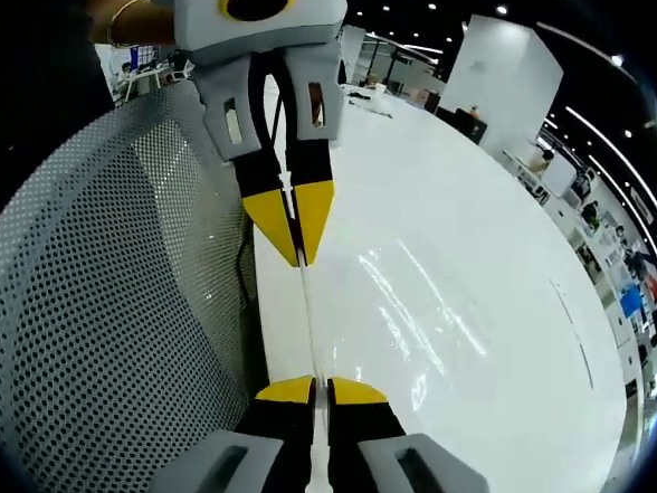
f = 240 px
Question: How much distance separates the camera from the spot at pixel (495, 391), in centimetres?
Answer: 16.5

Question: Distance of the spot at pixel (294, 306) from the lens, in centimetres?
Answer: 19.0

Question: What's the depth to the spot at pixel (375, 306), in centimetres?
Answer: 20.8

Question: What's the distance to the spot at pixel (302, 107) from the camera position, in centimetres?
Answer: 10.5

